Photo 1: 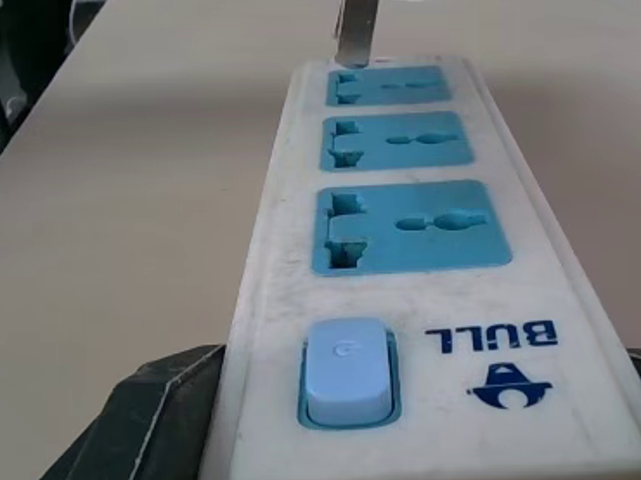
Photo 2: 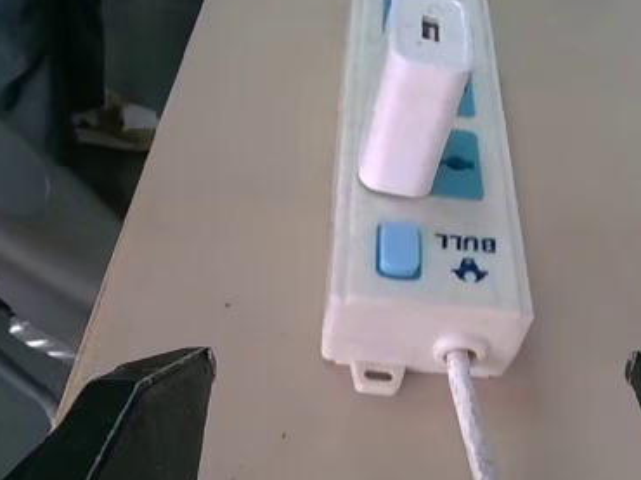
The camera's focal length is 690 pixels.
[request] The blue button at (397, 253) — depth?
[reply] 184 mm.
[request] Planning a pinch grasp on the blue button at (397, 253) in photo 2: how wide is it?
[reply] 12 mm.
